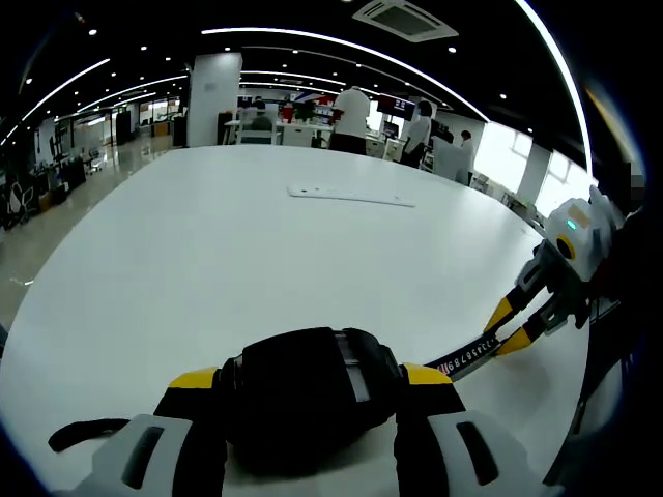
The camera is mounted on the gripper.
### The spot at (474, 316) to the black tape measure case near (307, 399), how far?
24.2 centimetres

### is the black tape measure case near (307, 399) closer than 2.8 centimetres to the camera
nope

### Give me the depth of the spot at (150, 185).
34.7 centimetres

### Distance between the spot at (279, 154) and the spot at (365, 303) please
62.8 centimetres

### Need to know if the spot at (400, 304) is further from the camera than the spot at (279, 154).
nope

